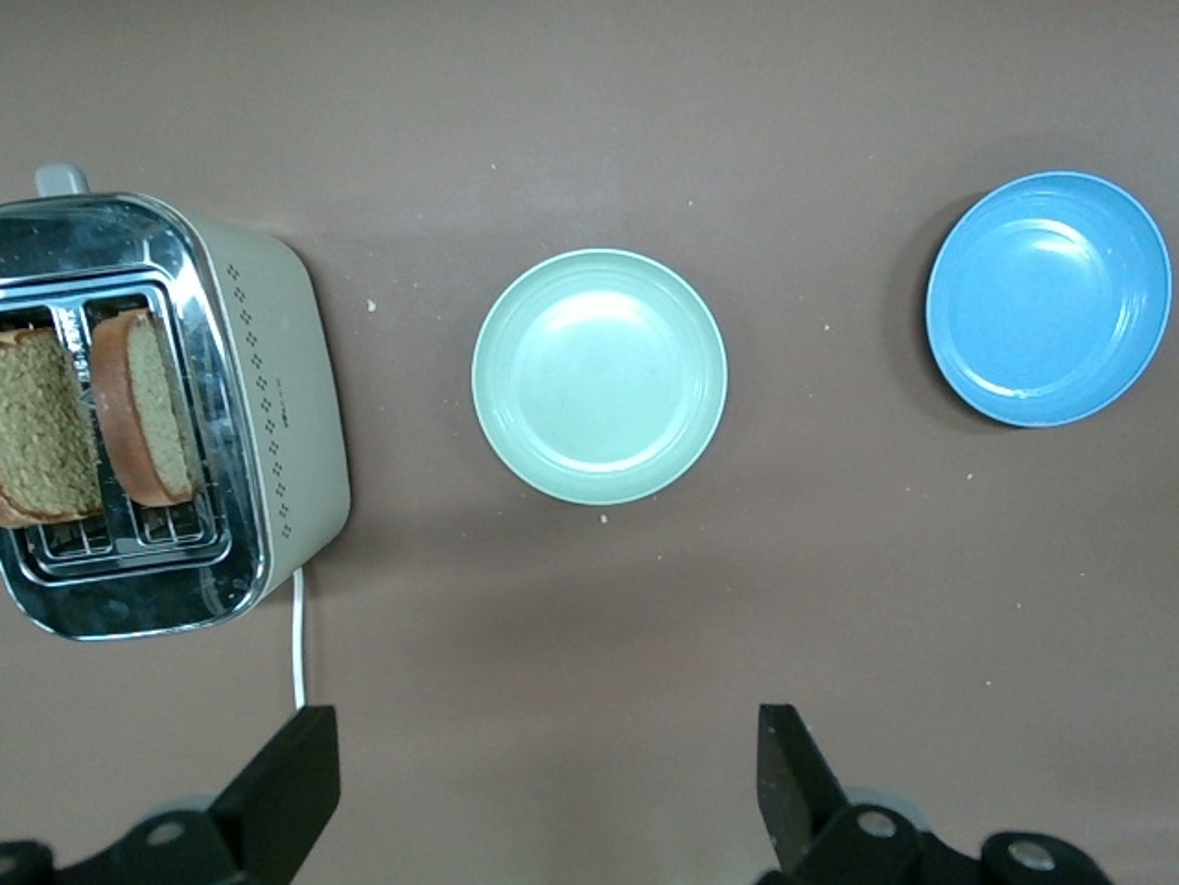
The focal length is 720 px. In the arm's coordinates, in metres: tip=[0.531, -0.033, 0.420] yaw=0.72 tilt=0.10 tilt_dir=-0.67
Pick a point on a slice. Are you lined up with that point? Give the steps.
Slice: pixel (46, 434)
Going straight down, the gripper lands at: (573, 431)
Gap right in the image ~ -0.286 m
Gap up in the image ~ 0.034 m
Image right, in the arm's axes = (cos(yaw), sin(yaw)) = (cos(0.72), sin(0.72)) = (0.752, 0.659)
Image up, in the arm's axes = (-sin(yaw), cos(yaw)) = (-0.659, 0.752)
Move = gap right * image right + gap up * image up = -0.286 * (0.752, 0.659) + 0.034 * (-0.659, 0.752) = (-0.237, -0.163) m
Target = tip + move = (0.531, -0.033) + (-0.237, -0.163) = (0.294, -0.196) m
Distance to move = sqrt((-0.237)**2 + (-0.163)**2) = 0.288 m
Lined up (within 0.02 m)? 0.288 >= 0.02, so no
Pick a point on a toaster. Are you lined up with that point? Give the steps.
Toaster: pixel (124, 572)
Going straight down, the gripper lands at: (573, 431)
Gap right in the image ~ -0.256 m
Gap up in the image ~ -0.048 m
Image right, in the arm's axes = (cos(yaw), sin(yaw)) = (cos(0.72), sin(0.72)) = (0.752, 0.659)
Image up, in the arm's axes = (-sin(yaw), cos(yaw)) = (-0.659, 0.752)
Move = gap right * image right + gap up * image up = -0.256 * (0.752, 0.659) + (-0.048) * (-0.659, 0.752) = (-0.161, -0.205) m
Target = tip + move = (0.531, -0.033) + (-0.161, -0.205) = (0.370, -0.238) m
Distance to move = sqrt((-0.161)**2 + (-0.205)**2) = 0.261 m
Lined up (within 0.02 m)? 0.261 >= 0.02, so no
